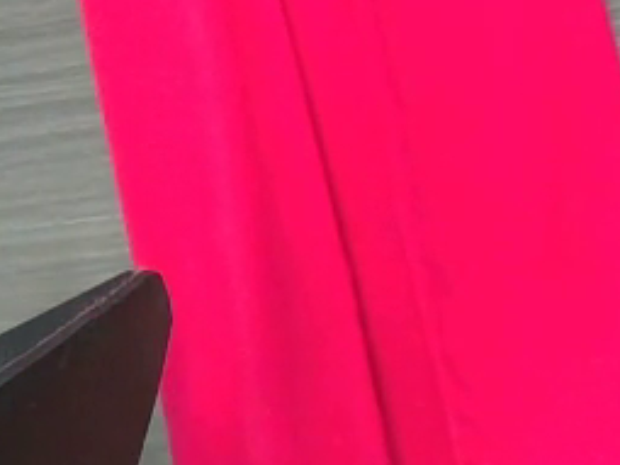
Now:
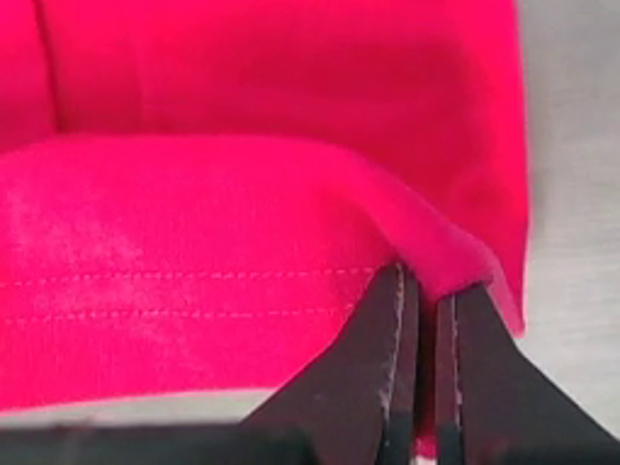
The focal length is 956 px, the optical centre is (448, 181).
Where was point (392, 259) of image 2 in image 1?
moved
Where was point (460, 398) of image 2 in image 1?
on the gripper
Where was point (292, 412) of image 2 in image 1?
on the gripper
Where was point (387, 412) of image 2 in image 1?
on the gripper
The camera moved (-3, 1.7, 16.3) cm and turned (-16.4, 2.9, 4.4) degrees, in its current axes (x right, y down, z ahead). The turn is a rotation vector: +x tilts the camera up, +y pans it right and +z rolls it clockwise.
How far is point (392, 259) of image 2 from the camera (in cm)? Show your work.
Same point in image 1: it moved, so can't triangulate
Depth ≈ 15.2 cm
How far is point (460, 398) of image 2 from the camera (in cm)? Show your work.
Same point in image 1: it moves with the camera, so can't triangulate
Depth ≈ 9.3 cm
